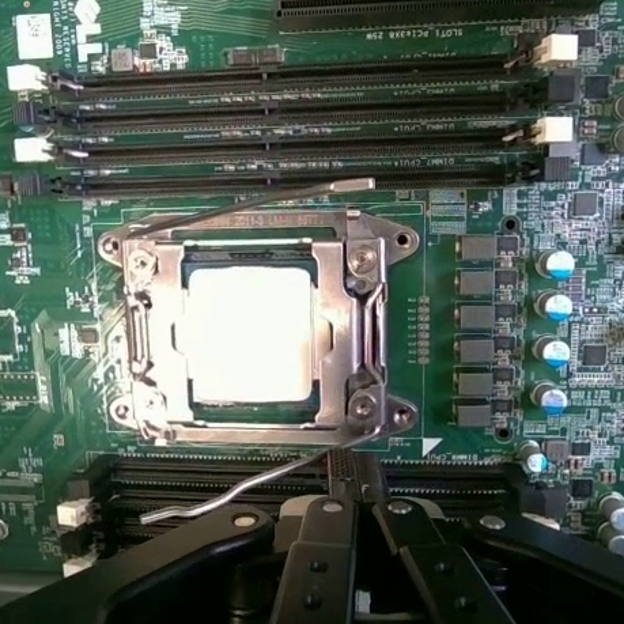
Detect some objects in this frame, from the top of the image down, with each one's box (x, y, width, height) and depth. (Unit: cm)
1. black PCIe slot: [50, 54, 473, 43]; 15.9 cm
2. black memory slot: [56, 91, 467, 42]; 16.0 cm
3. black PCIe slot: [61, 128, 460, 36]; 15.4 cm
4. black PCIe slot: [37, 163, 499, 35]; 15.5 cm
5. blue silver capacitor: [536, 250, 39, 31]; 15.3 cm
6. blue silver capacitor: [534, 291, 40, 31]; 15.5 cm
7. blue silver capacitor: [532, 336, 39, 32]; 15.7 cm
8. blue silver capacitor: [530, 382, 38, 34]; 15.9 cm
9. blue silver capacitor: [515, 440, 34, 33]; 16.4 cm

